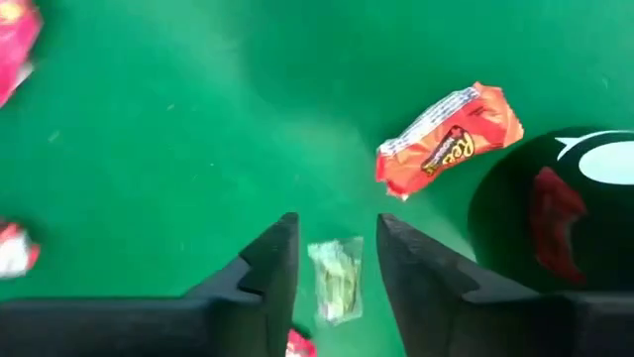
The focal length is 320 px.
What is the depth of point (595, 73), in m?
0.166
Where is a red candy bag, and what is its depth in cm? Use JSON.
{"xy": [21, 23], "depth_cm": 16.7}
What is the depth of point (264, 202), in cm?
21.1
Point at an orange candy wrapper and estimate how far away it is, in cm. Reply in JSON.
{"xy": [468, 125], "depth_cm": 16.4}
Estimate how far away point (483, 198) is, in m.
0.199
